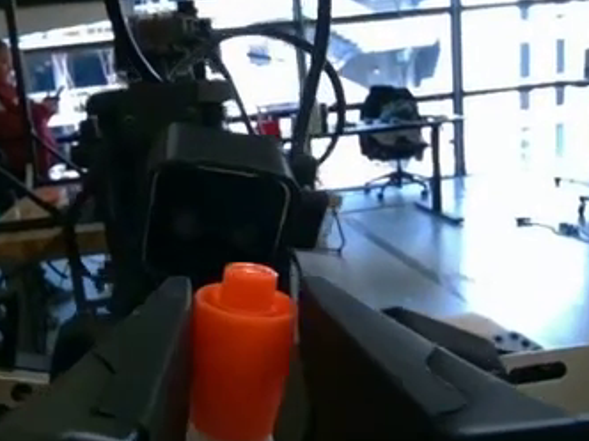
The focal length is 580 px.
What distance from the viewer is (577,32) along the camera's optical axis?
4.918 m

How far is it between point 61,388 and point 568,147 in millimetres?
5317

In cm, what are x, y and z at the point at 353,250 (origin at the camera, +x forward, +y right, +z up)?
(395.7, 37.4, -19.7)

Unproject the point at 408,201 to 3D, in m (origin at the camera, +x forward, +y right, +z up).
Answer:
(4.991, 0.916, 0.165)

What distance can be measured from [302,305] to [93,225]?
5.047 ft

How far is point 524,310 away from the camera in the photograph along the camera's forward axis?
288.4cm

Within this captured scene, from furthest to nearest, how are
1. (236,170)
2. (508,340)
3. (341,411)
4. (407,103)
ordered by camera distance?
(407,103) > (508,340) > (236,170) > (341,411)

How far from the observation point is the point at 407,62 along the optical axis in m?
4.853

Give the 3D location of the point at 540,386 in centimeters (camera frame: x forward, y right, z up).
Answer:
(57.1, 22.0, -15.2)

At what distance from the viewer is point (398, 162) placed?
4.903 meters

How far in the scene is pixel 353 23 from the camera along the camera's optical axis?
15.570 ft

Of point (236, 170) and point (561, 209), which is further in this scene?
point (561, 209)

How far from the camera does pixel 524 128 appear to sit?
494.0 cm

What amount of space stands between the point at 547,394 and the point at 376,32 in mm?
4553

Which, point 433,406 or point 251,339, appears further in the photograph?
point 251,339

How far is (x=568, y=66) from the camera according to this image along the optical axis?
4.862 meters

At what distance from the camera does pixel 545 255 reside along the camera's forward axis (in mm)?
3623

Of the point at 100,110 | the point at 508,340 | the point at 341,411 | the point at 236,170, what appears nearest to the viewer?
the point at 341,411

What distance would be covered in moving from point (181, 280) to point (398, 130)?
474.8cm

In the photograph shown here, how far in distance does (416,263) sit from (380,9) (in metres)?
2.240

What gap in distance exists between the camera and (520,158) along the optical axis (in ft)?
16.357

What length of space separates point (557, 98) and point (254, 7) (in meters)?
2.525

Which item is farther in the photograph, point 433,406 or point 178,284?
point 178,284
